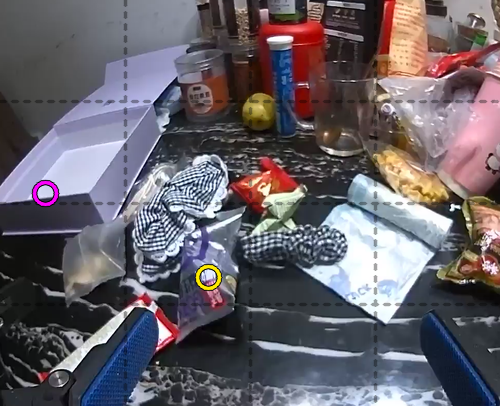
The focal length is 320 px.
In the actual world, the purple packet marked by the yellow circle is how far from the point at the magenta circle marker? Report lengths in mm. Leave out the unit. 380
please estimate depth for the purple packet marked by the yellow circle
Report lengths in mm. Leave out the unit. 234
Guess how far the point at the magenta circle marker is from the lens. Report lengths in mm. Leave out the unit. 444
